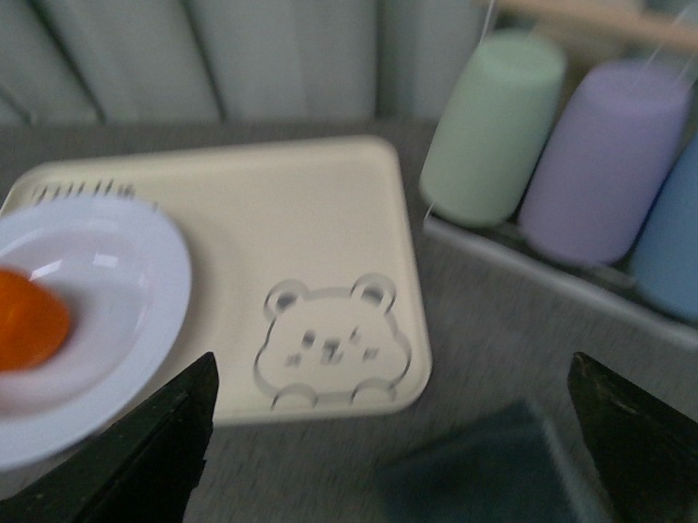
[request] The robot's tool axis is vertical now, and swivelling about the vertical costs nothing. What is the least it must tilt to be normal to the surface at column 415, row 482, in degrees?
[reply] about 9 degrees
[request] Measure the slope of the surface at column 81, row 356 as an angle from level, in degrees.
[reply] about 0 degrees
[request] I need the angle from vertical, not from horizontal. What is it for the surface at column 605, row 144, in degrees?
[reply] about 14 degrees
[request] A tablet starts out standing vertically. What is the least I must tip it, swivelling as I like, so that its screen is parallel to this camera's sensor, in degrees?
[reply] about 56 degrees
